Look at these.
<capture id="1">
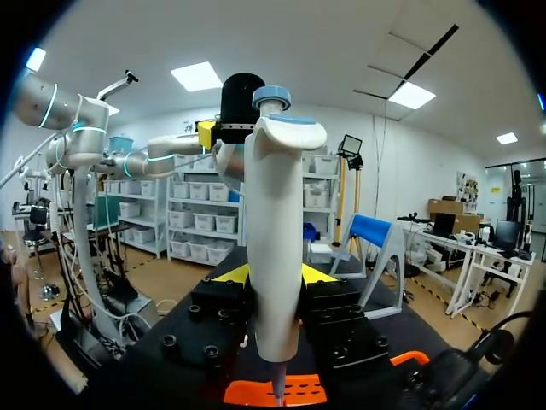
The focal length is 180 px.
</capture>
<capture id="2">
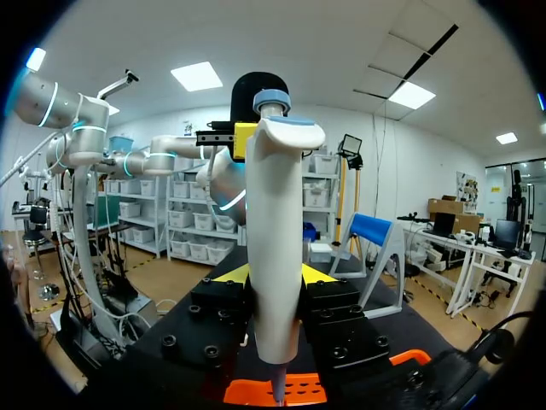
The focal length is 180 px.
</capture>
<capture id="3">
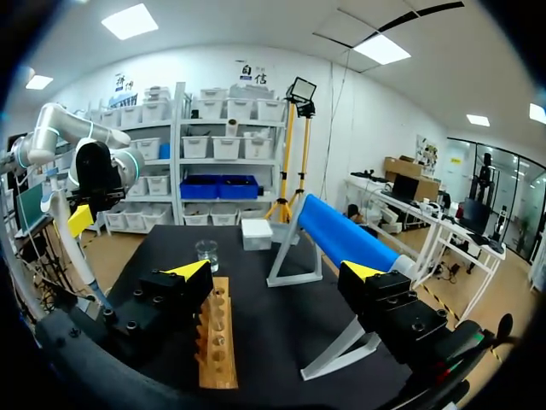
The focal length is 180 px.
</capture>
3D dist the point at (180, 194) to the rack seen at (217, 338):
6 ft.
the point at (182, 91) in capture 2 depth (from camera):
7 ft.
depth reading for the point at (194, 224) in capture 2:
8 ft.
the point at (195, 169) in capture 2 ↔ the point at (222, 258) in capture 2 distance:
4 ft.
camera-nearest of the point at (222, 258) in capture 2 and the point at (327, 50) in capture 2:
The point at (327, 50) in capture 2.
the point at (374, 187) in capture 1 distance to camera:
9 ft.
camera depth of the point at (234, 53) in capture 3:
6 ft.
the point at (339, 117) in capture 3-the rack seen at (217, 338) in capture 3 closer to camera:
The rack seen at (217, 338) in capture 3.
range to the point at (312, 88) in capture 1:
7 ft.
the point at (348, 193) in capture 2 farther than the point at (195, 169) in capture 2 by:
1 ft.
